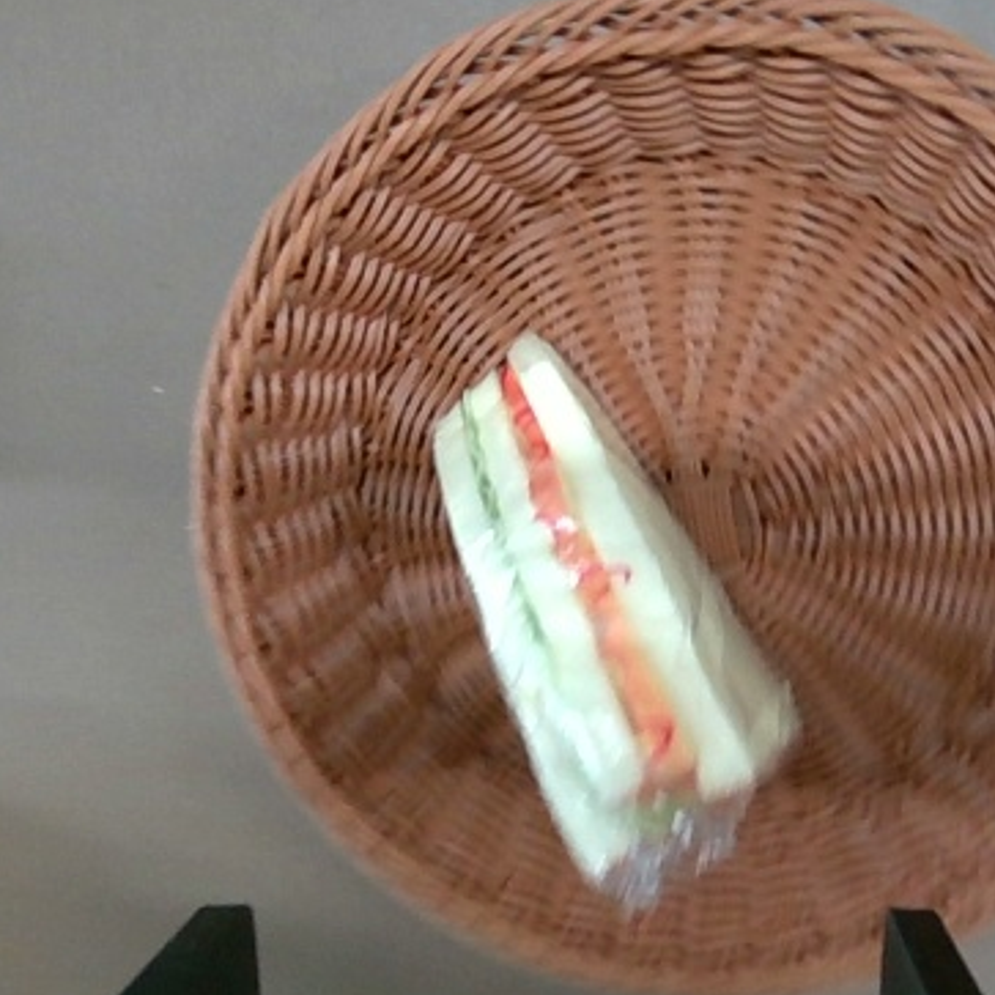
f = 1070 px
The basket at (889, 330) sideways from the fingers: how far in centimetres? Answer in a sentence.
Measured left/right from the fingertips, the basket sits 8.3 cm to the right.
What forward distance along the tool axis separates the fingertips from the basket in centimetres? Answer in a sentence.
The fingertips would come level with the basket after a forward move of 17.6 cm.
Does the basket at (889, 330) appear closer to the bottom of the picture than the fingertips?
No.
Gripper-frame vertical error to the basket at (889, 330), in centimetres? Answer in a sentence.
The up/down offset of the basket at (889, 330) from the tool axis, in the tool frame, is 10.1 cm up.
